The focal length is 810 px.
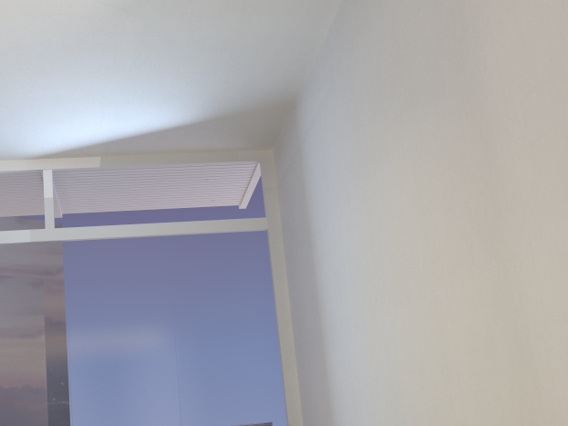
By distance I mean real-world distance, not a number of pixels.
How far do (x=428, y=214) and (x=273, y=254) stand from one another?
3840 mm

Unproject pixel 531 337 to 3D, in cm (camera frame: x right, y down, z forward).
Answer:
(101, 50, 331)

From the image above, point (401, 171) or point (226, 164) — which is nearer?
point (401, 171)

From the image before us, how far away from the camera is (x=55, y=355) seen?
7.41m

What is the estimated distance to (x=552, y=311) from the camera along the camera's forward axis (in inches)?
124

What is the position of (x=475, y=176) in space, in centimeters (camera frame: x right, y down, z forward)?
(88, -17, 376)

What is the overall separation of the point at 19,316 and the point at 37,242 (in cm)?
74

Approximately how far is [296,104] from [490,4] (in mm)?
3744

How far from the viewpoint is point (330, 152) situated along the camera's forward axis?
620 centimetres

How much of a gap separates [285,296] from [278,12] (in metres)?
3.09

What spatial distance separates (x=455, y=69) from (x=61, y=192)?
572 cm

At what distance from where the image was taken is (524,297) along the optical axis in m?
3.35

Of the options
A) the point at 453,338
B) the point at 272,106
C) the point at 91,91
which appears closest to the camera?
the point at 453,338

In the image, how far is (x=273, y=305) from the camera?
7.94 meters

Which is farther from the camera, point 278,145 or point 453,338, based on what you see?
point 278,145

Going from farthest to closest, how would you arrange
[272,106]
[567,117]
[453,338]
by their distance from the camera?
[272,106] > [453,338] > [567,117]

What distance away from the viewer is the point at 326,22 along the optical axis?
6036mm

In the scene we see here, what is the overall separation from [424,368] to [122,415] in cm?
381

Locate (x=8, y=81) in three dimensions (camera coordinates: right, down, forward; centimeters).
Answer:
(-216, -103, 633)

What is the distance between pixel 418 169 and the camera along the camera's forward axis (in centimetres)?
444

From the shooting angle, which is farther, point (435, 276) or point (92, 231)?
point (92, 231)

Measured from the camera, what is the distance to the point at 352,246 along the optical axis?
226 inches

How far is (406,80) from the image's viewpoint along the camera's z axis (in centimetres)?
458
